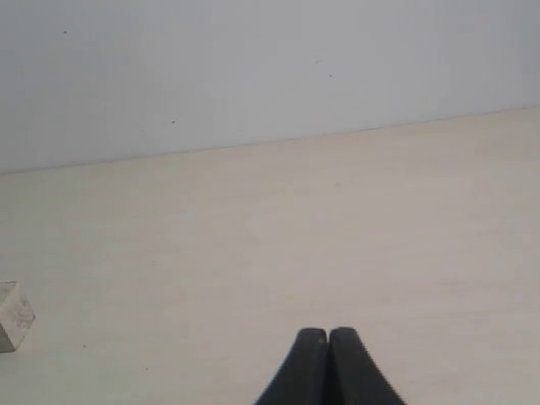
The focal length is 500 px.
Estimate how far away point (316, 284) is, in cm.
41.5
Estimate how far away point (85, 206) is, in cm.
56.1
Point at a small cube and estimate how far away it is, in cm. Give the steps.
Pixel: (16, 315)
Endpoints: (17, 284), (17, 347)
Apparent span = 347 - 284 = 63 px
Real span ≈ 4.8 cm
Depth = focal length * real span / apparent span = 500 * 4.8 / 63 = 38.1 cm
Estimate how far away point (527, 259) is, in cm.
41.6
